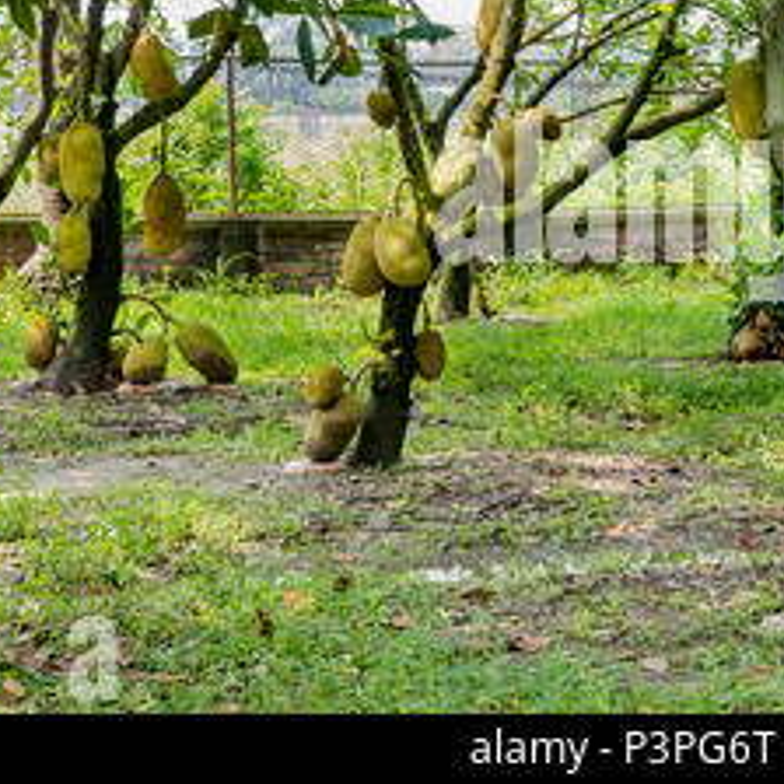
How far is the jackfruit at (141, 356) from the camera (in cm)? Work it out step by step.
Opposite edges: (146, 335), (146, 385)
Actual size ≈ 20.6 cm
Size in the image = 385 − 335 = 50 px
Focal length ≈ 1540 px
Depth = focal length × actual size ÷ size in the image = 1540 × 20.6 ÷ 50 = 634.5 cm
